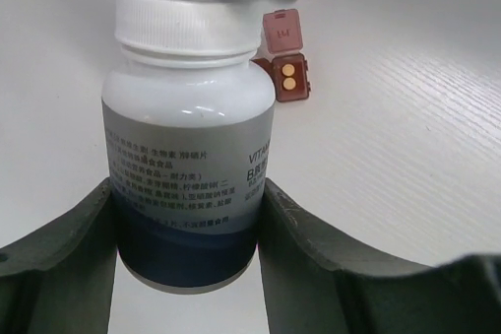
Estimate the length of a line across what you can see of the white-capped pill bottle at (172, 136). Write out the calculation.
Actual size ≈ 4.6 cm
Endpoints: (106, 136), (270, 136)
Size in pixels = 270 − 106 = 164 px
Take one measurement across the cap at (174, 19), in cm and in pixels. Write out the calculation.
Actual size ≈ 3.6 cm
Endpoints: (117, 18), (261, 22)
Size in pixels = √((261 − 117)² + (22 − 18)²) = 144 px
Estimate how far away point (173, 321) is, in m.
0.371
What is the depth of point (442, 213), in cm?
30.1
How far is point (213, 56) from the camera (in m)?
0.091
